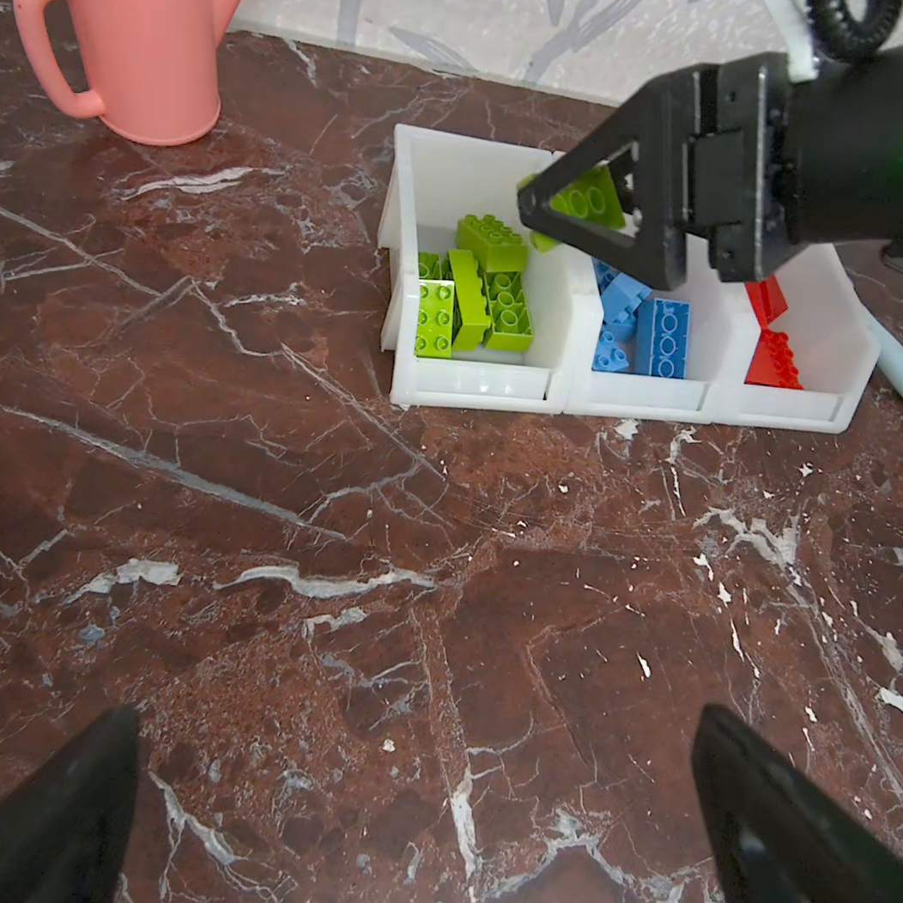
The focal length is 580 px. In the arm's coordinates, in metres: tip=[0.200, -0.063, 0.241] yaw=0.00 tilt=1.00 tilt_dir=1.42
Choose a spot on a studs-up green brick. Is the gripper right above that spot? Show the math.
Studs-up green brick: pixel (484, 238)
Spot straight below the gripper: (302, 760)
Error right in the image ≈ 0.104 m
Error up in the image ≈ 0.317 m
Image right, in the arm's axes = (cos(yaw), sin(yaw)) = (cos(0.00), sin(0.00)) = (1.000, 0.000)
Image up, in the arm's axes = (-sin(yaw), cos(yaw)) = (0.000, 1.000)
Move = error right × image right + error up × image up = 0.104 × (1.000, 0.000) + 0.317 × (0.000, 1.000) = (0.104, 0.317) m
Goal = tip + move = (0.200, -0.063) + (0.104, 0.317) = (0.304, 0.254) m
Distance to move = √(0.104² + 0.317²) = 0.334 m
Lined up (within 0.02 m)? 0.334 ≥ 0.02, so no
